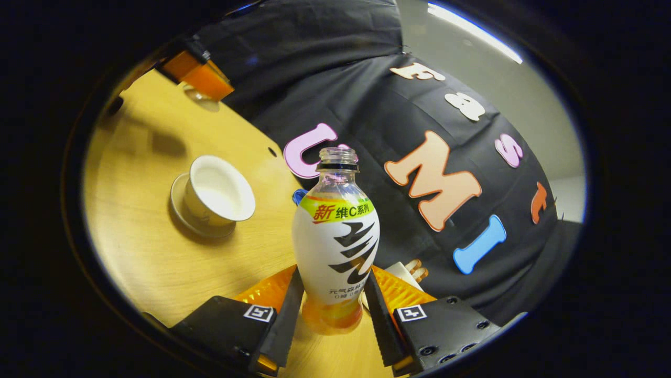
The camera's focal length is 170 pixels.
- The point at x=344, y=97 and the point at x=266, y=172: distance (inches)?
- Roughly 26.5 inches in a straight line.
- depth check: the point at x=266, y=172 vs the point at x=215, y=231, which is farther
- The point at x=266, y=172 is the farther one.
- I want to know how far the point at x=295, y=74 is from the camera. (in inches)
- The depth is 25.4 inches.
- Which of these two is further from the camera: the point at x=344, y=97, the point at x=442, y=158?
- Looks like the point at x=344, y=97.
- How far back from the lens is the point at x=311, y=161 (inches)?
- 30.2 inches, roughly.
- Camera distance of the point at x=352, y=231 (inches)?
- The depth is 3.5 inches.
